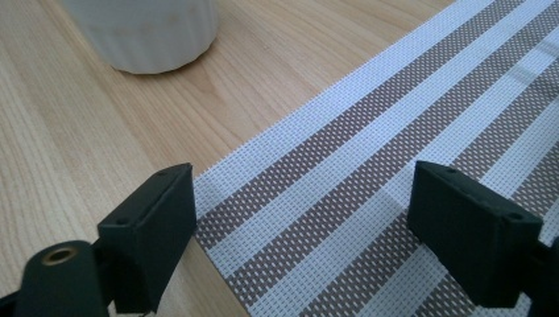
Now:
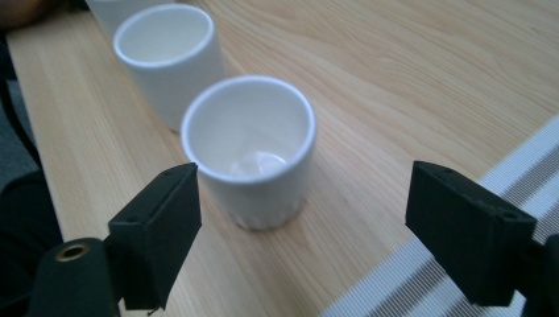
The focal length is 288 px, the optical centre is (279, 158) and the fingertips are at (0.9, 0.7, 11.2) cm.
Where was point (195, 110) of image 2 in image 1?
out of view
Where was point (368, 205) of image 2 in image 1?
[293, 50]
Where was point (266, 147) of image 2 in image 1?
out of view
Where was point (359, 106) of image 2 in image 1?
out of view
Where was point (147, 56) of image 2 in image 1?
out of view
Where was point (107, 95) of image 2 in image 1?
out of view
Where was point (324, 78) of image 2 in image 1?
out of view
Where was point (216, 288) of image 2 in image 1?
[87, 142]
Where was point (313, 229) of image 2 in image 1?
[222, 75]
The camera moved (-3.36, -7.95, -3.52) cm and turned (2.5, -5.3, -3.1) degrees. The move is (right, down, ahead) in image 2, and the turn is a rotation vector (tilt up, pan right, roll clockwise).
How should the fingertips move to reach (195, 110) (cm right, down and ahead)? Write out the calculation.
Same point in image 1: out of view, so can't triangulate
Depth: about 14.7 cm
Right of the camera = (x - centre x) * depth / focal length = (195 - 279) * 14.7 / 288 = -4.3 cm
Down from the camera = (y - centre y) * depth / focal length = (110 - 158) * 14.7 / 288 = -2.4 cm
Offset = (right, down, depth) - fingertips = (-4.3, -2.4, 14.7) - (0.9, 0.7, 11.2) = (-5.2, -3.1, 3.5) cm
Is that point where the fingertips would close? no
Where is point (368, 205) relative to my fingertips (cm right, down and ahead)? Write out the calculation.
Same point in image 1: (293, 50)
Lens distortion: small
Corrected for the turn = (293, 50) rotated by (-2.5, 5.3, 3.1) degrees = (325, 65)
Shift in y = 65 - 205 = -140 px
Pixels from centre = 65 - 158 = -93 px
Depth = (focal length * move down - pixels from centre * move ahead) / shift = (288 * (-7.95) - (-93) * (-3.52)) / (-140) = (-2289.6 - 327.36) / (-140) = -2616.96 / (-140) = 18.7 cm
Right of the camera = (x - centre x) * depth / focal length = (368 - 279) * 18.7 / 288 = 5.8 cm
Down from the camera = (y - centre y) * depth / focal length = (205 - 158) * 18.7 / 288 = 3.1 cm
Offset = (right, down, depth) - fingertips = (5.8, 3.1, 18.7) - (0.9, 0.7, 11.2) = (4.9, 2.4, 7.5) cm
Is that point where the fingertips would close? no
